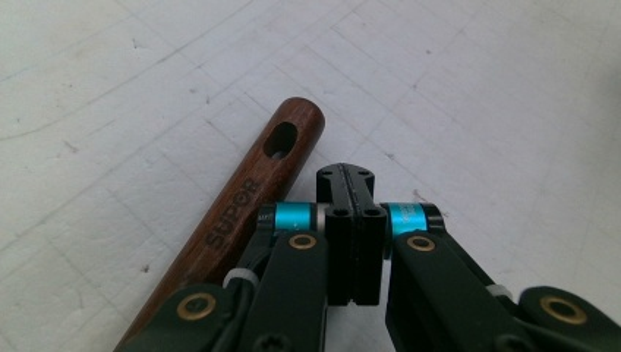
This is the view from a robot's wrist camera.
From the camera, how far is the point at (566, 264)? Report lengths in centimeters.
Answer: 12.3 cm
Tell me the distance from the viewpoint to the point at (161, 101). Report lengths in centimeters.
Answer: 11.5 cm
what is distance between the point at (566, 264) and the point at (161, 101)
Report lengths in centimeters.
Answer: 16.6 cm
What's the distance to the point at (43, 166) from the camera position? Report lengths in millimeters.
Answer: 97 mm
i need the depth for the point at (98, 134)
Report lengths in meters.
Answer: 0.105 m
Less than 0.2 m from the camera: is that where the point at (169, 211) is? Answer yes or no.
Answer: Yes
